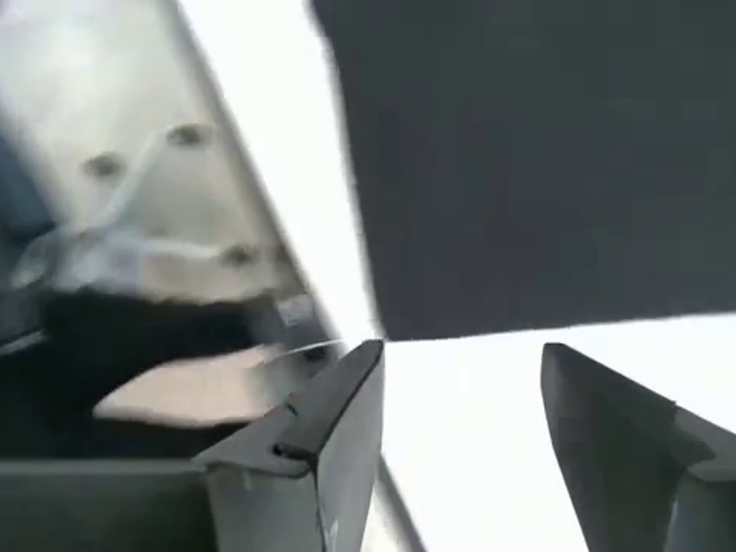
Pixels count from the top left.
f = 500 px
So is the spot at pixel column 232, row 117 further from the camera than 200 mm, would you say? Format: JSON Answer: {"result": true}
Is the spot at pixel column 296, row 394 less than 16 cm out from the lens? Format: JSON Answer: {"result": true}
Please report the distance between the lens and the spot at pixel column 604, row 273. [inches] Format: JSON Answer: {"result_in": 8.9}
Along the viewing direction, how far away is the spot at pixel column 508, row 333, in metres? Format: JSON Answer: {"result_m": 0.250}
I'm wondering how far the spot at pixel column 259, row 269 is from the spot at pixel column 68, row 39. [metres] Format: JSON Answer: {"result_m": 0.261}
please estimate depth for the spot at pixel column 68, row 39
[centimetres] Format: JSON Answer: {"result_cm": 41.1}
